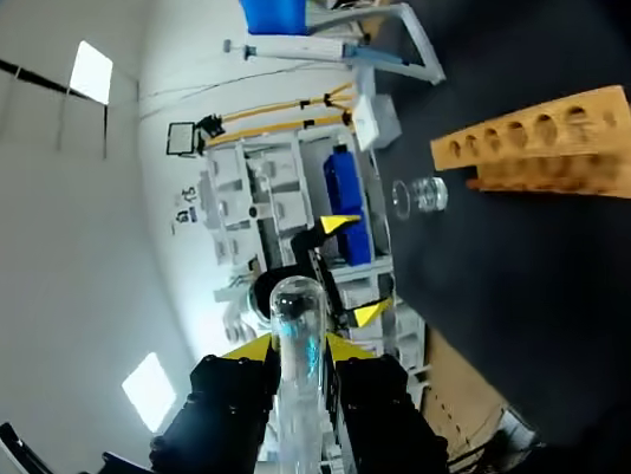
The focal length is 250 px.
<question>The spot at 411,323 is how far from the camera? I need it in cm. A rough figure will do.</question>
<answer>approx. 204 cm</answer>
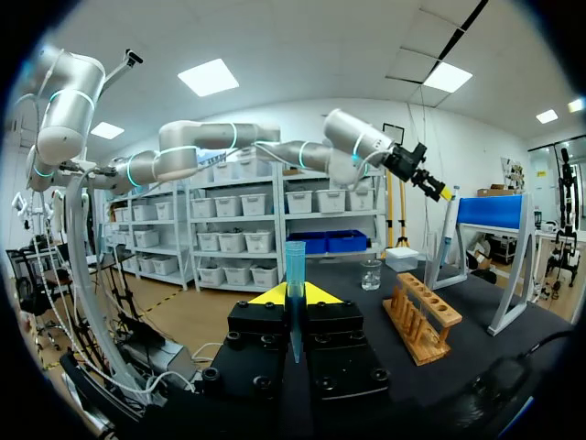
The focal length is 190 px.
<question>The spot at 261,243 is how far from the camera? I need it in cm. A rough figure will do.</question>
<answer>approx. 207 cm</answer>
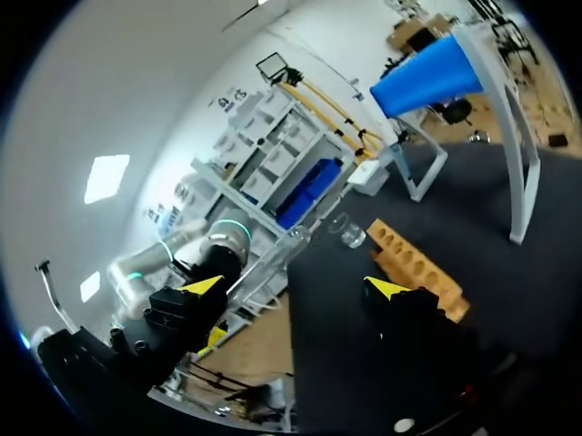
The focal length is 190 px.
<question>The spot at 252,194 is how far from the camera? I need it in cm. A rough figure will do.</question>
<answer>approx. 195 cm</answer>
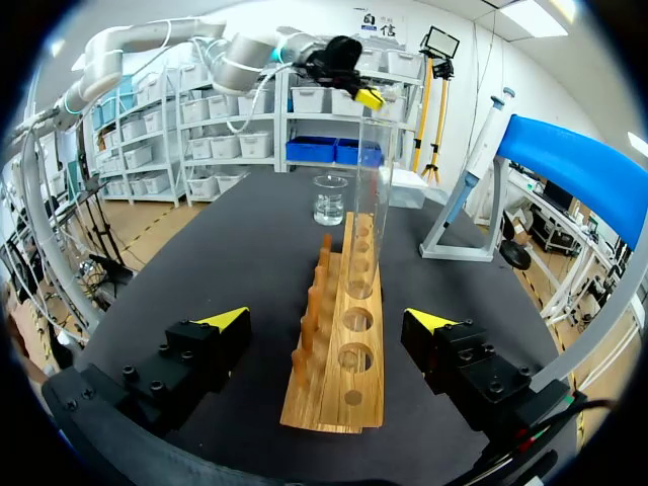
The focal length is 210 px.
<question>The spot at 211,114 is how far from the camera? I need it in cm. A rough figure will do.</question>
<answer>approx. 162 cm</answer>
